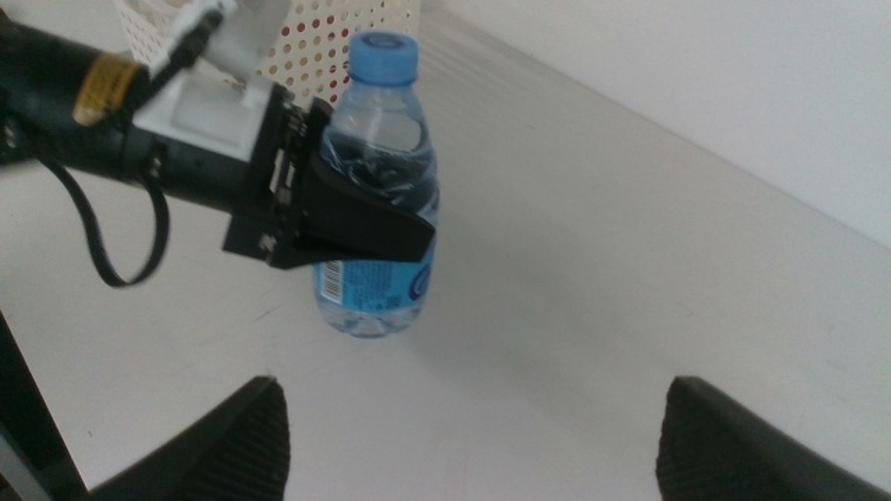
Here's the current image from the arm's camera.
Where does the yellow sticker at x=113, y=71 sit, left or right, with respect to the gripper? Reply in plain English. For alignment with the yellow sticker at x=113, y=71, the direction of travel is left.
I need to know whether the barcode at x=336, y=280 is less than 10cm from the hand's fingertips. no
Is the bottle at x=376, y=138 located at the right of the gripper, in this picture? no
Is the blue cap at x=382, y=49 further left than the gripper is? yes
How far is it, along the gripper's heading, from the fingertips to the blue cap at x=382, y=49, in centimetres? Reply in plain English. The fingertips would draw even with the blue cap at x=382, y=49 after a forward move of 19cm.
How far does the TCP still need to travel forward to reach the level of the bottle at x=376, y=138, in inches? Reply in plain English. Only counting the approach direction, the bottle at x=376, y=138 is forward of the fingertip plane by 7in.
